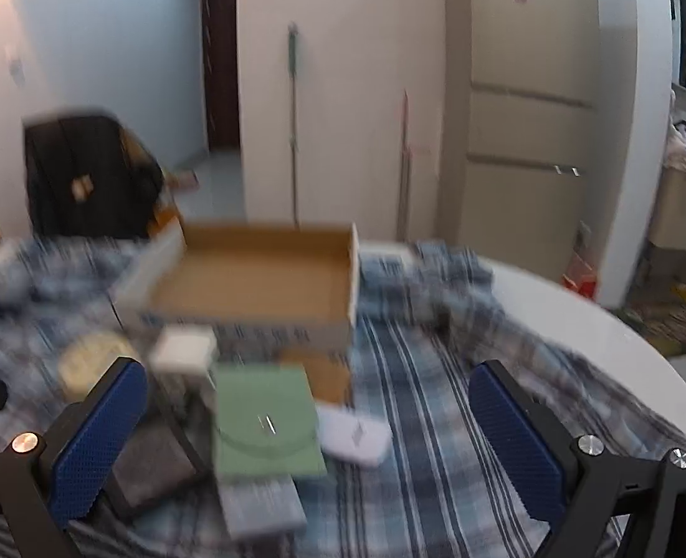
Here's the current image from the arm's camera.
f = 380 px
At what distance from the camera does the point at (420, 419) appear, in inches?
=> It's 11.3 in away.
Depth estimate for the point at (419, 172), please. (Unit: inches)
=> Somewhere near 68.1 in.
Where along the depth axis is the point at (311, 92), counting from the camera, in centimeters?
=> About 157.9 cm from the camera.
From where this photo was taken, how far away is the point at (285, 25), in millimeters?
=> 1426 mm, roughly.
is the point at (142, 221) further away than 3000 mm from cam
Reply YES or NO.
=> NO
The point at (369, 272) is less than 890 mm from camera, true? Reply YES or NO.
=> YES
